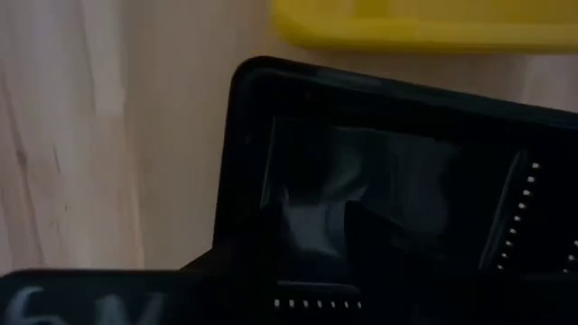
How much lateral travel brings the tool tip in line with the yellow basket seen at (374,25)? A rough figure will do.
right: 9 mm
What's the camera depth reading for the yellow basket? A rough figure will do.
67 mm
How much do I need to move up or down, in my own frame, to center the gripper on the yellow basket? A rough figure will do.
up: 63 mm
